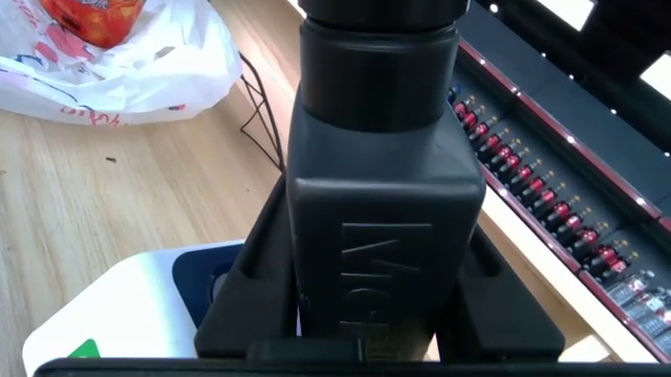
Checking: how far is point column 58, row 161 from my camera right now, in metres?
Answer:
Around 0.198 m.
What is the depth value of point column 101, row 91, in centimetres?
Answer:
It's roughly 18.8 cm from the lens.
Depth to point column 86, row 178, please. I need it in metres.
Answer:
Around 0.206 m.
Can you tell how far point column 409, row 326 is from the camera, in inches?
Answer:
That's 3.2 in.
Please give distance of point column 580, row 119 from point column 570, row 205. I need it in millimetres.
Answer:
They're about 452 mm apart.
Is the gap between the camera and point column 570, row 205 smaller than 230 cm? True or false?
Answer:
true
